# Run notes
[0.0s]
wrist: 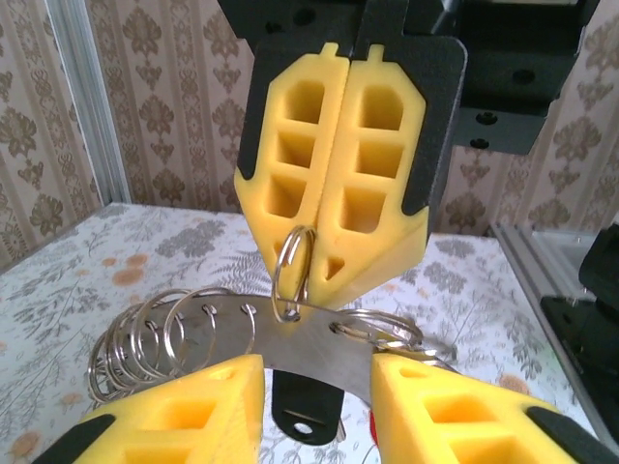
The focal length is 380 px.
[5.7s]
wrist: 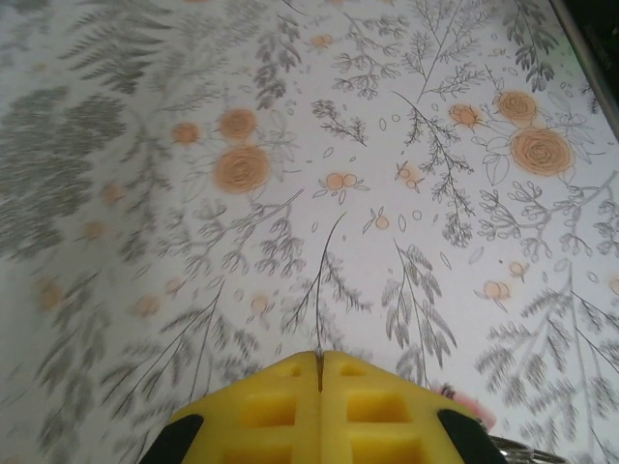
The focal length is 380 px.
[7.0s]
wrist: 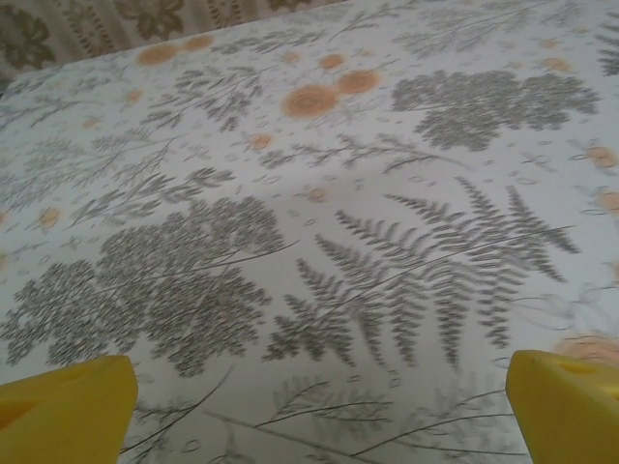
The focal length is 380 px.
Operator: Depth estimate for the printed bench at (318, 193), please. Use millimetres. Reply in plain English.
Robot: About 225 millimeters from the camera.
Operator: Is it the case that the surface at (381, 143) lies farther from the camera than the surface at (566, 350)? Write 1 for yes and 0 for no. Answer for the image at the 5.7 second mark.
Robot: 1
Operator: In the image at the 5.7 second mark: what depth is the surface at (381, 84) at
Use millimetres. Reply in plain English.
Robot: It's about 286 millimeters away.
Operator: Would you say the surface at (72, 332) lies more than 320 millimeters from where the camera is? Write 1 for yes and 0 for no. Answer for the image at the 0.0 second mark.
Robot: 1
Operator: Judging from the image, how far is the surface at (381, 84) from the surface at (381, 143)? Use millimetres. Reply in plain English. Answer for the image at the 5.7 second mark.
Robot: 56 millimeters or so.
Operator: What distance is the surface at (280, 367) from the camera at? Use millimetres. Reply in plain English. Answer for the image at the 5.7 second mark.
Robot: Somewhere near 81 millimeters.
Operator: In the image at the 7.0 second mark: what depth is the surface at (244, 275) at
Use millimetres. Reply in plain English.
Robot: It's about 198 millimeters away.
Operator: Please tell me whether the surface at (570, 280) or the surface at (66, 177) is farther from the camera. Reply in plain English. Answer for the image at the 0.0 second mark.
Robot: Farther: the surface at (66, 177)
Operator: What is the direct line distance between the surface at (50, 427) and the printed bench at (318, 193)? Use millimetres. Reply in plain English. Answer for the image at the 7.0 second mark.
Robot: Approximately 177 millimeters.
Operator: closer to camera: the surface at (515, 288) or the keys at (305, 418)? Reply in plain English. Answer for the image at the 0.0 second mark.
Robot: The keys at (305, 418) is closer.
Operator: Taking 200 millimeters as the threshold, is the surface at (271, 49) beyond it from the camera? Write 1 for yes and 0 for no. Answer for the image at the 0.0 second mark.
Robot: 0
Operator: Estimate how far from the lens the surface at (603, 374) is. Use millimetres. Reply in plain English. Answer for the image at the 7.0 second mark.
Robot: Looks like 74 millimeters.
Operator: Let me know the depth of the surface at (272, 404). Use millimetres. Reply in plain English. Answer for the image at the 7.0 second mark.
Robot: About 158 millimeters from the camera.
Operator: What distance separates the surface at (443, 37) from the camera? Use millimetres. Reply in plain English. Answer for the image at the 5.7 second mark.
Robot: Its depth is about 305 millimeters.
